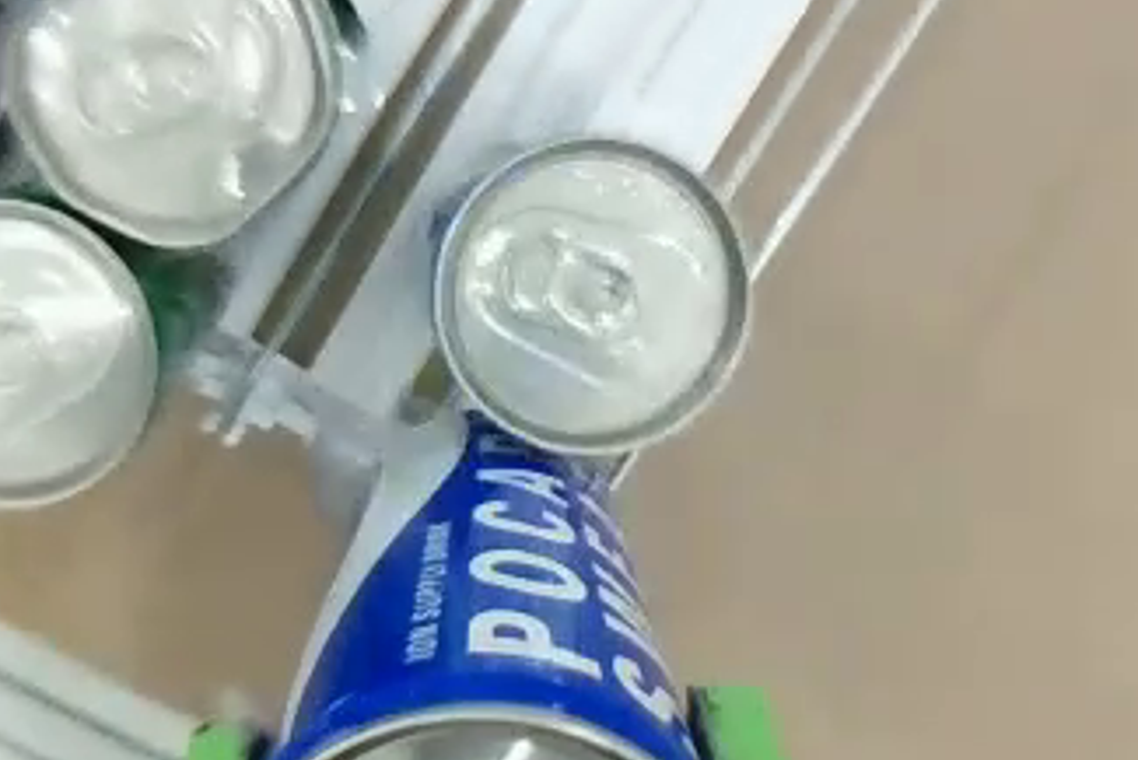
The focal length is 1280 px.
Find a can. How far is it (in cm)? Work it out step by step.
Pixel: (593, 285)
Endpoints: (432, 295), (747, 295)
Size in pixels = 747 - 432 = 315 px
Physical size ≈ 5.1 cm
Depth = focal length * physical size / size in pixels = 1280 * 5.1 / 315 = 20.7 cm
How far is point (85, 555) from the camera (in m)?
0.349
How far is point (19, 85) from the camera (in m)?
0.178
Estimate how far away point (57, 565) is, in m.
0.348
